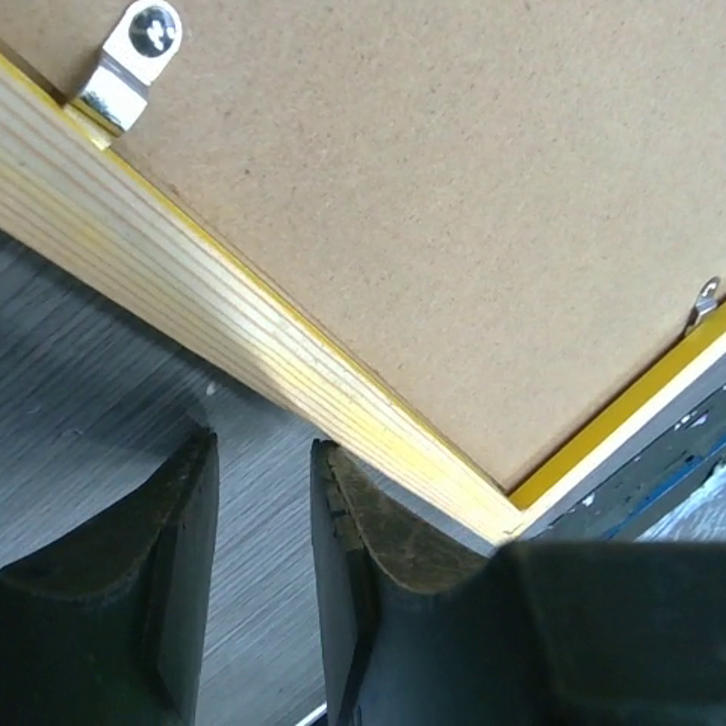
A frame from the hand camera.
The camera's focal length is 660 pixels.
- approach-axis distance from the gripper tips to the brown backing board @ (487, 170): 34 millimeters.
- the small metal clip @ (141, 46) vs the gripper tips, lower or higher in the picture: Higher.
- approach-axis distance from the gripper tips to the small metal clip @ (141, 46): 8 millimeters.
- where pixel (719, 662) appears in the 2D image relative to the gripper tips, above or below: Below.
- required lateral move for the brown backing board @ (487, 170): Right.
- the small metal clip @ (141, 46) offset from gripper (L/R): Left by 15 millimeters.
